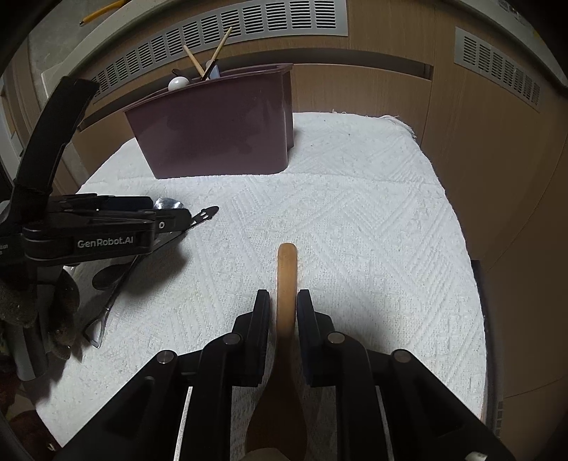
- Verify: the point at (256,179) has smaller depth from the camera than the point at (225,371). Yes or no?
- No.
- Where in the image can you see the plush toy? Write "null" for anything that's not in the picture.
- null
